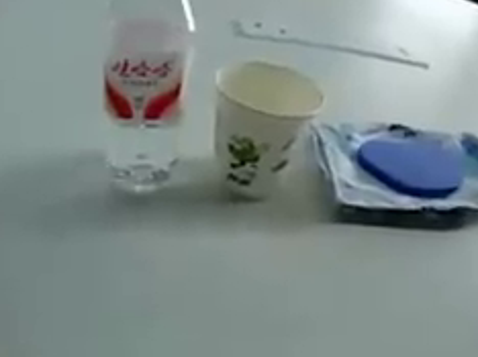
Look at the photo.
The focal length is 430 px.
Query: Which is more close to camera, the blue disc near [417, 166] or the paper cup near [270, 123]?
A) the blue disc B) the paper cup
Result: B)
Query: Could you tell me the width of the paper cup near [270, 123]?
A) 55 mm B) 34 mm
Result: A)
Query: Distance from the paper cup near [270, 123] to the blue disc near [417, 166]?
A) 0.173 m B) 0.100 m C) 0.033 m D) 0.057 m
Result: A)
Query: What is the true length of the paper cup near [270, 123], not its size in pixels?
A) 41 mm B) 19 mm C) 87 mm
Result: C)
